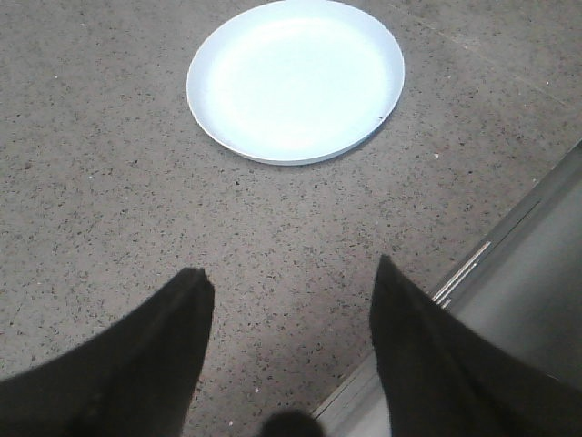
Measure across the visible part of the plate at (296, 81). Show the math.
True span ≈ 18.2 cm
Edge pixels: (185, 83), (404, 83)
Span in the image = 404 - 185 = 219 px
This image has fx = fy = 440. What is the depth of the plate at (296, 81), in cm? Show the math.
Distance = focal length · true span / span in the image = 440 · 18.2 / 219 = 36.6 cm
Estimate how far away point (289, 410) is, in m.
0.264
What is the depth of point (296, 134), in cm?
36.1
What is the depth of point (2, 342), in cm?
30.4
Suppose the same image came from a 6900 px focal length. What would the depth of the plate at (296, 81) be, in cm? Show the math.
Distance = focal length · true span / span in the image = 6900 · 18.2 / 219 = 573.4 cm
